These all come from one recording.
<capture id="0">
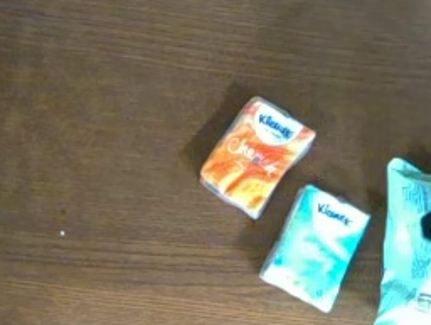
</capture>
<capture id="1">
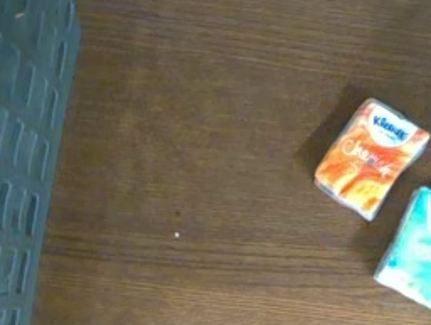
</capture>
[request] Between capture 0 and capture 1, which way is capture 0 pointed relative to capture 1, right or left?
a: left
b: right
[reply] b
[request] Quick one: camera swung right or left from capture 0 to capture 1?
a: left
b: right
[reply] a
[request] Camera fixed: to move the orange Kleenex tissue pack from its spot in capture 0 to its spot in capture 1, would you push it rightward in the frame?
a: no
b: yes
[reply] b
